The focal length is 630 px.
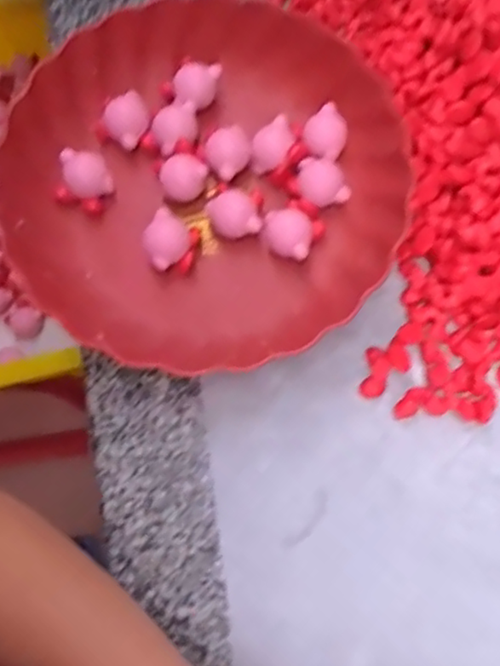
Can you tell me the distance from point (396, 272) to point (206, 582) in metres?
0.223

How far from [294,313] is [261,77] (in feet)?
0.559

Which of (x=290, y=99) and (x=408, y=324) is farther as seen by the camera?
(x=290, y=99)

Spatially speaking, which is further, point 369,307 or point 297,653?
point 369,307

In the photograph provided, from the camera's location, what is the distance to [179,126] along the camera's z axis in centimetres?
40.7

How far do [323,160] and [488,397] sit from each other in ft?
0.596

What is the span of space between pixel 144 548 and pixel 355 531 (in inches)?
4.78

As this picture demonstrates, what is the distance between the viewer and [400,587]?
1.164ft

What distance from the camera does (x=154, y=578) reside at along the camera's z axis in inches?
14.05

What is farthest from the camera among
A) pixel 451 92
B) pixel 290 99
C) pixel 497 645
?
pixel 290 99

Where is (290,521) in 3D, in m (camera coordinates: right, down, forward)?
(0.023, 0.109, 0.364)

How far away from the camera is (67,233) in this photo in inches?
16.08

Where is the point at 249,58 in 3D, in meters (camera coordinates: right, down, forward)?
(0.000, -0.188, 0.425)

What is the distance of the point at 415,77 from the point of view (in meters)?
0.411

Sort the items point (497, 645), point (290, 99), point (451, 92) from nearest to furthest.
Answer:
point (497, 645), point (451, 92), point (290, 99)

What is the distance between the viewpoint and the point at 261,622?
352mm

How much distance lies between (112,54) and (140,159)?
2.81 inches

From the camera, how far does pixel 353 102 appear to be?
0.407 m

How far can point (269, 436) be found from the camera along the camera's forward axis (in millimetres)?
378

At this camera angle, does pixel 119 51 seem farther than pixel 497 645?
Yes

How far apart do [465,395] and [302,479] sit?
11.1 centimetres

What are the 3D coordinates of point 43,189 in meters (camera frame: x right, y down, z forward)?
(-0.132, -0.093, 0.404)

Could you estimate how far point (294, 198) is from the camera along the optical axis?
1.331 feet
